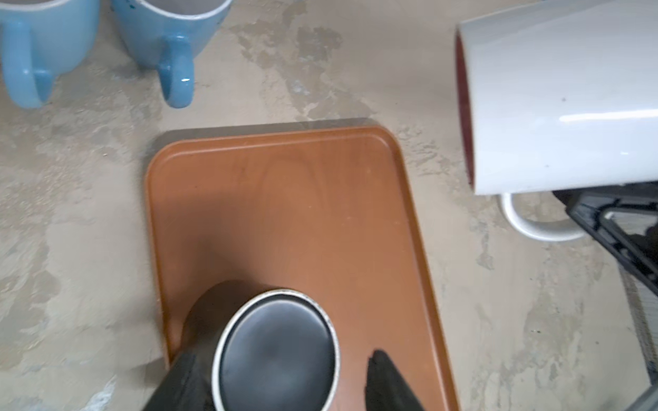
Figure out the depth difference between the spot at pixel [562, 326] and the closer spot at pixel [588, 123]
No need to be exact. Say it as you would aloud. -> Thirty-eight centimetres.
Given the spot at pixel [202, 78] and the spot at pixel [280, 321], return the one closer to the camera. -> The spot at pixel [280, 321].
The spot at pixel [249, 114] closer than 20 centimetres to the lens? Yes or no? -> No.
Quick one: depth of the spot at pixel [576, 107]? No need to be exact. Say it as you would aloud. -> Fifteen centimetres.
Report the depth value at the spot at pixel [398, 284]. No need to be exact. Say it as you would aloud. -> Thirty-nine centimetres.
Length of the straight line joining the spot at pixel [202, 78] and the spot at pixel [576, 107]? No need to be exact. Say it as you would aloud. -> Twenty-seven centimetres.
